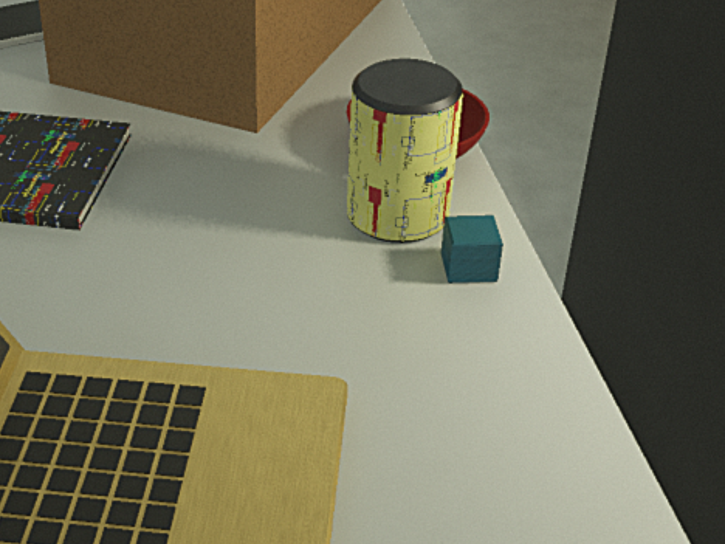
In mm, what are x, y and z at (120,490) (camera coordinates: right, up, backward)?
(-132, -119, -647)

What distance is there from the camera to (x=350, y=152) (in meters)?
0.845

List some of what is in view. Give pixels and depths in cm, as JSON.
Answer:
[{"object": "cube", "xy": [471, 248], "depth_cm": 81.0}]

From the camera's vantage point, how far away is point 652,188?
1497 mm

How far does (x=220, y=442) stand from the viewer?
0.681 metres

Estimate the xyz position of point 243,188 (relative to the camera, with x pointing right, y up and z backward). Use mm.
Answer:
(-90, 63, -910)

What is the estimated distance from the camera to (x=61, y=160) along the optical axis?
2.992 feet

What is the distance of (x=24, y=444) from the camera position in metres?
0.671

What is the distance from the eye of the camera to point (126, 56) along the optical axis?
3.219ft

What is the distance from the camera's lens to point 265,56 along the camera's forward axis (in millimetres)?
950

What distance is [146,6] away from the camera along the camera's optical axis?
3.103 feet
